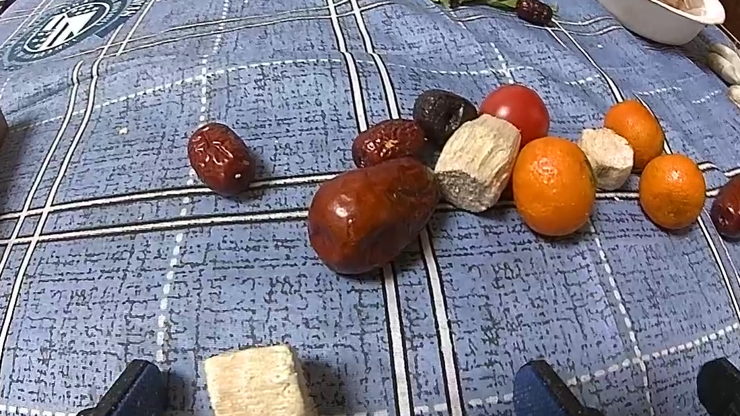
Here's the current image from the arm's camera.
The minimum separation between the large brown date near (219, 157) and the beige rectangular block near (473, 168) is 64 mm.
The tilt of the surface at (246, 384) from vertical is 85 deg.
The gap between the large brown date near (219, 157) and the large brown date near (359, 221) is 33 mm.
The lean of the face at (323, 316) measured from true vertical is 90 deg.
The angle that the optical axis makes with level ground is 52 deg.
